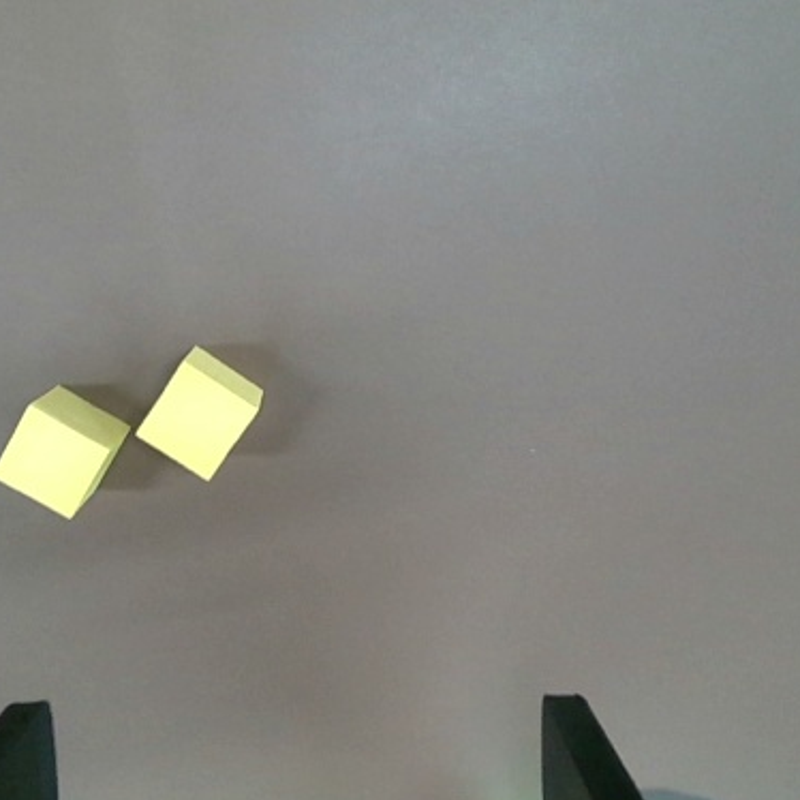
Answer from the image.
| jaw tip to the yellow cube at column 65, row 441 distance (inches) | 17 |
